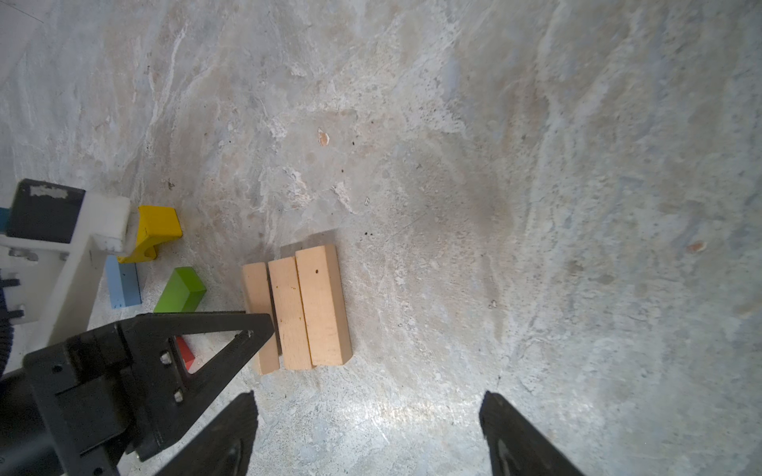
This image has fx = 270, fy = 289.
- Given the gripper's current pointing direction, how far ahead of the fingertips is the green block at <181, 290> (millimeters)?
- For the fingertips to be even with the green block at <181, 290>, the arm must advance 139 mm.
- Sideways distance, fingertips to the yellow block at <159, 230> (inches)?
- The left/right displacement of the yellow block at <159, 230> relative to the tool tip is 7.2 in left.
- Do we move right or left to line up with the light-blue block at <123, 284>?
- Relative to the end effector, the light-blue block at <123, 284> falls on the left.
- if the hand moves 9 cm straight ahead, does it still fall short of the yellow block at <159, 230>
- yes
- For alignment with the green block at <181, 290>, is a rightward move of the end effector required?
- no
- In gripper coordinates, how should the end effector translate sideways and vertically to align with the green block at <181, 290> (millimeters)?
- To line the gripper up with the green block at <181, 290> in its own frame, it should move 162 mm left and 44 mm down.
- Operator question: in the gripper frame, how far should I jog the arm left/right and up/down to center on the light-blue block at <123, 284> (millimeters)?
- To center the light-blue block at <123, 284> on the tool axis, the gripper moves 252 mm left and 61 mm down.
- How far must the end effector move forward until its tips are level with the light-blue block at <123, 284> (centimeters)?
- Depth-wise, along the approach, the light-blue block at <123, 284> lies in front of the fingers by 17.8 cm.
